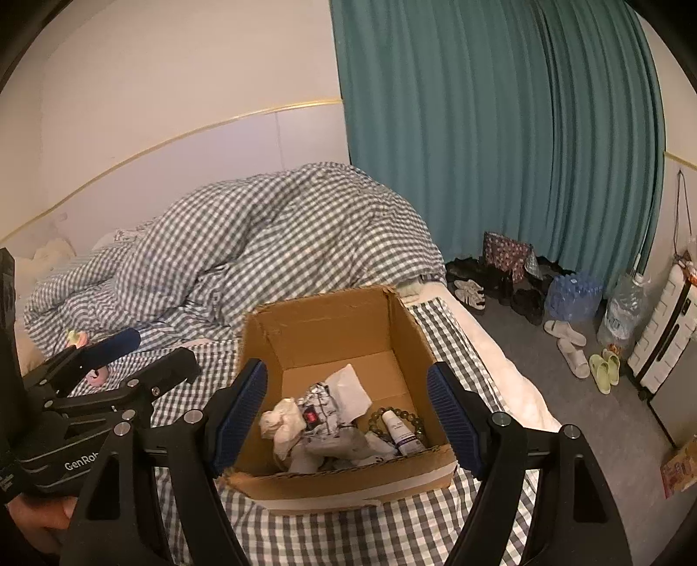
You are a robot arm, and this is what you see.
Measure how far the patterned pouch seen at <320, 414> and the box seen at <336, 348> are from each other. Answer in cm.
15.2
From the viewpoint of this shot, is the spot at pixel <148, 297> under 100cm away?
Yes.
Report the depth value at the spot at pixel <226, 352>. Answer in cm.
54.3
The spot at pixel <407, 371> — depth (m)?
0.394
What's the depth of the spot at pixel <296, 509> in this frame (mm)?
208
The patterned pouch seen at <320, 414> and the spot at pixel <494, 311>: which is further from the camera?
spot at pixel <494, 311>
